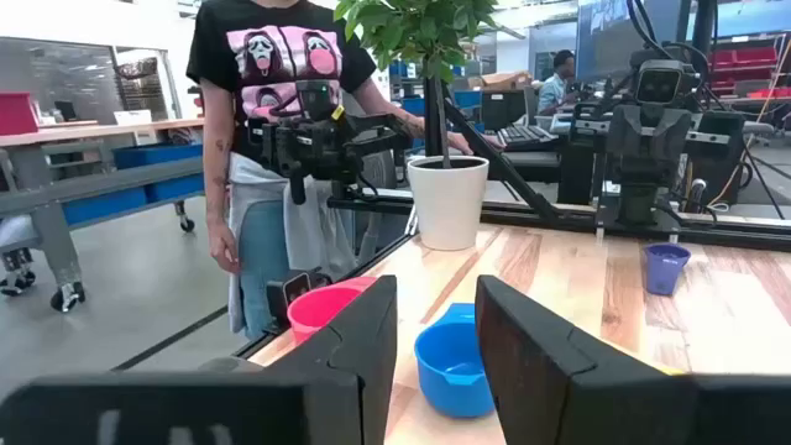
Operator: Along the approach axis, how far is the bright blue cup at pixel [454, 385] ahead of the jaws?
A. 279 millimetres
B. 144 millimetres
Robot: B.
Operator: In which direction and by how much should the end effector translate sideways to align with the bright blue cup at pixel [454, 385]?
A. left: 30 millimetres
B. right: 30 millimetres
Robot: B.
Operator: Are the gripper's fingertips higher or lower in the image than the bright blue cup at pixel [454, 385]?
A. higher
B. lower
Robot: A.
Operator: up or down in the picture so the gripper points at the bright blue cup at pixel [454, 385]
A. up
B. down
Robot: B.
